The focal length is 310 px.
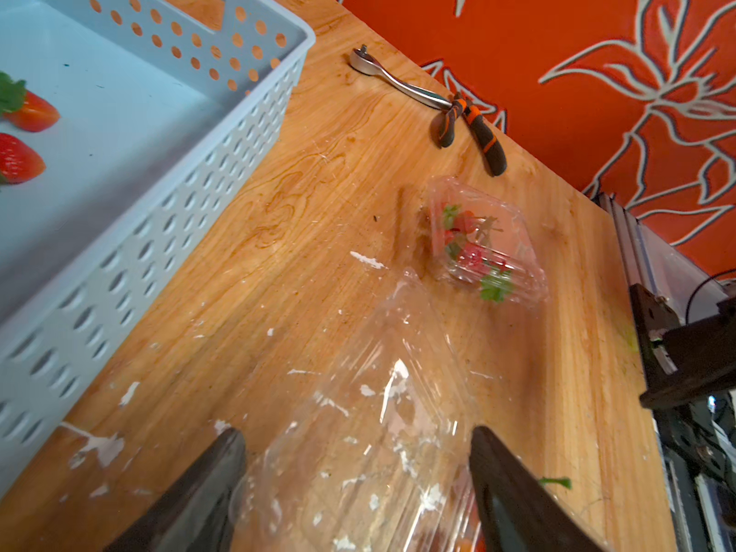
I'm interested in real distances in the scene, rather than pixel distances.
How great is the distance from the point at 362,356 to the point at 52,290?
0.489 ft

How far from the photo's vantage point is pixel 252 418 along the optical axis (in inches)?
6.06

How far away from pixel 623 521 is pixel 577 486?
3.9 centimetres

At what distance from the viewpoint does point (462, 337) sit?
0.24 m

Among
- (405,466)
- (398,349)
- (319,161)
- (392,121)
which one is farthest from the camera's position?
(392,121)

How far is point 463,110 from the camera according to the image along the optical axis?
1.393 ft

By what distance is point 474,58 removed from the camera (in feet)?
1.63

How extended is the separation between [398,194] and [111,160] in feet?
0.71

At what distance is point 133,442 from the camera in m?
0.13

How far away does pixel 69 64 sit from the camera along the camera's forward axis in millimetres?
200

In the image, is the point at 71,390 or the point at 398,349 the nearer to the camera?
the point at 71,390

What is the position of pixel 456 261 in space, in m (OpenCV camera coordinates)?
(0.063, -0.010, 0.225)

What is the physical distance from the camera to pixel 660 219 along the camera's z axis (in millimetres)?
550

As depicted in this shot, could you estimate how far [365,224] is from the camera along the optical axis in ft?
0.83

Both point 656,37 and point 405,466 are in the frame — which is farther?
point 656,37

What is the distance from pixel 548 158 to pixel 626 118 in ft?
0.36

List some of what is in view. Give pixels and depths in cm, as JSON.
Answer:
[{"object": "closed container", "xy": [480, 243], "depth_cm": 23.7}]

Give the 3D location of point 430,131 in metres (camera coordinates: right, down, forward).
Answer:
(0.077, -0.167, 0.381)
